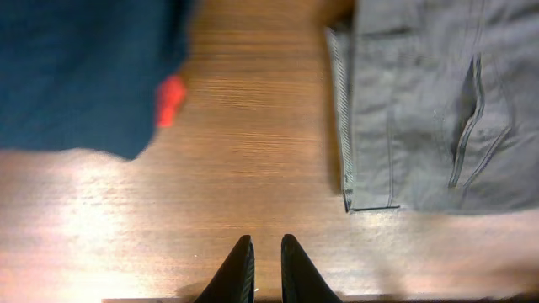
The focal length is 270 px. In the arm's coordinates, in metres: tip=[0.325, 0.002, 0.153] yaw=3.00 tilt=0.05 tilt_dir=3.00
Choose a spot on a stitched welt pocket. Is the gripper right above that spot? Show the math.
Stitched welt pocket: at (487, 129)
Going straight down, the gripper lands at: (261, 108)
Error right in the image: about 0.189 m
Error up in the image: about -0.009 m
Image right, in the arm's axes = (cos(yaw), sin(yaw)) = (cos(3.00), sin(3.00)) = (-0.990, 0.141)
Image up, in the arm's axes = (-sin(yaw), cos(yaw)) = (-0.141, -0.990)
Move = error right * image right + error up * image up = 0.189 * (-0.990, 0.141) + (-0.009) * (-0.141, -0.990) = (-0.186, 0.036) m
New position = tip + move = (0.325, 0.002) + (-0.186, 0.036) = (0.139, 0.038) m
Distance to move = sqrt((-0.186)^2 + 0.036^2) = 0.189 m
Lined up (within 0.02 m)? 0.189 >= 0.02, so no
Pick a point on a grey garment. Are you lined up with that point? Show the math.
Grey garment: at (436, 77)
Going straight down, the gripper lands at: (261, 108)
Error right in the image: about 0.135 m
Error up in the image: about 0.033 m
Image right, in the arm's axes = (cos(yaw), sin(yaw)) = (cos(3.00), sin(3.00)) = (-0.990, 0.141)
Image up, in the arm's axes = (-sin(yaw), cos(yaw)) = (-0.141, -0.990)
Move = error right * image right + error up * image up = 0.135 * (-0.990, 0.141) + 0.033 * (-0.141, -0.990) = (-0.138, -0.014) m
New position = tip + move = (0.325, 0.002) + (-0.138, -0.014) = (0.187, -0.012) m
Distance to move = sqrt((-0.138)^2 + (-0.014)^2) = 0.139 m
Lined up (within 0.02 m)? 0.139 >= 0.02, so no
